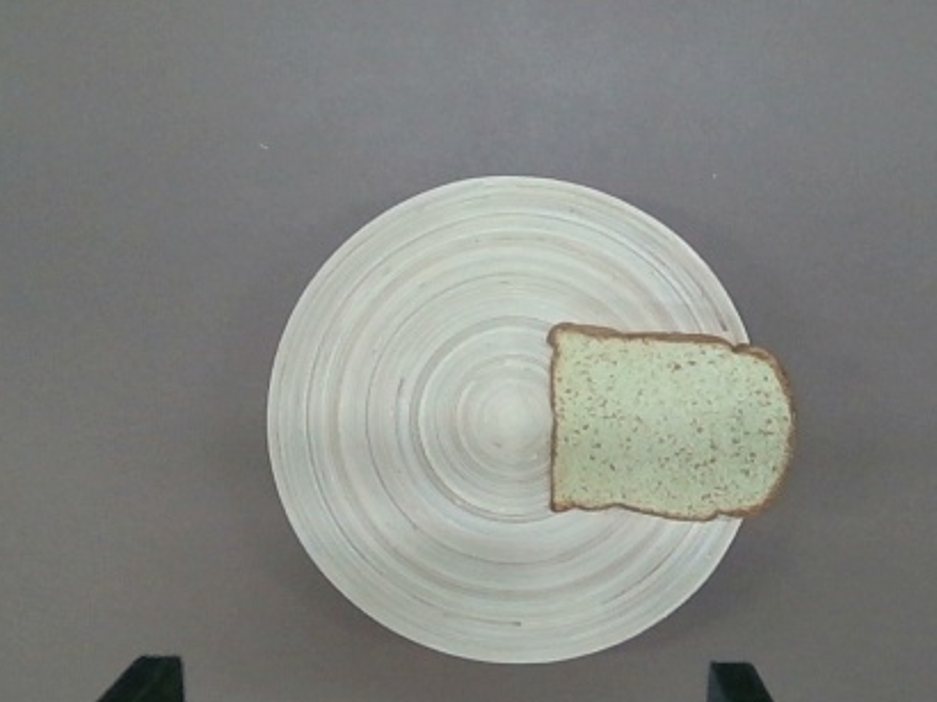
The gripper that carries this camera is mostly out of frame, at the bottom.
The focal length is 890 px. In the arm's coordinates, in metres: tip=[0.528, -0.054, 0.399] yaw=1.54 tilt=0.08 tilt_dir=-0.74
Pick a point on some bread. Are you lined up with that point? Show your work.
Bread: at (673, 424)
Where the gripper would land: (522, 349)
Offset right in the image ≈ 0.089 m
Offset up in the image ≈ -0.039 m
Image right, in the arm's axes = (cos(yaw), sin(yaw)) = (cos(1.54), sin(1.54)) = (0.031, 1.000)
Image up, in the arm's axes = (-sin(yaw), cos(yaw)) = (-1.000, 0.031)
Move = offset right * image right + offset up * image up = 0.089 * (0.031, 1.000) + (-0.039) * (-1.000, 0.031) = (0.042, 0.088) m
Target = tip + move = (0.528, -0.054) + (0.042, 0.088) = (0.570, 0.034) m
Distance to move = sqrt(0.042^2 + 0.088^2) = 0.098 m
Lined up (within 0.02 m)? 0.098 >= 0.02, so no
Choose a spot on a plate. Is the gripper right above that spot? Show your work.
Plate: at (410, 385)
Where the gripper would land: (522, 349)
Offset right in the image ≈ -0.070 m
Offset up in the image ≈ -0.022 m
Image right, in the arm's axes = (cos(yaw), sin(yaw)) = (cos(1.54), sin(1.54)) = (0.031, 1.000)
Image up, in the arm's axes = (-sin(yaw), cos(yaw)) = (-1.000, 0.031)
Move = offset right * image right + offset up * image up = -0.070 * (0.031, 1.000) + (-0.022) * (-1.000, 0.031) = (0.020, -0.071) m
Target = tip + move = (0.528, -0.054) + (0.020, -0.071) = (0.548, -0.125) m
Distance to move = sqrt(0.020^2 + (-0.071)^2) = 0.074 m
Lined up (within 0.02 m)? 0.074 >= 0.02, so no
